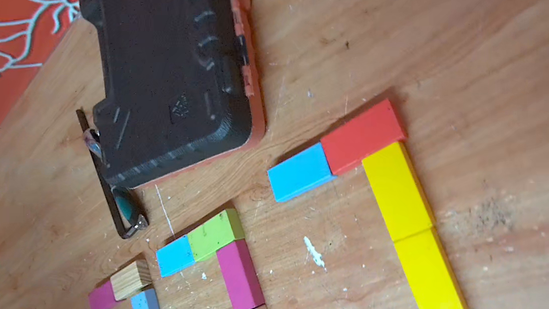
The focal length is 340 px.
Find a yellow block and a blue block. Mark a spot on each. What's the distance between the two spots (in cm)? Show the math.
Yellow block: at (420, 253), depth ≈ 23.1 cm
Blue block: at (304, 172), depth ≈ 27.9 cm
Gap in the image plane ≈ 9.7 cm
Depth gap = 27.9 - 23.1 = 4.8 cm
Straight-line distance = sqrt(gap in the image plane^2 + depth gap^2) = sqrt(9.7^2 + 4.8^2) = 10.8 cm
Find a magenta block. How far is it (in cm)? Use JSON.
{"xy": [234, 257], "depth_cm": 32.1}
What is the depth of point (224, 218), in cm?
32.5
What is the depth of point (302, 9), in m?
0.29
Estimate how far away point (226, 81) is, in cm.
27.1
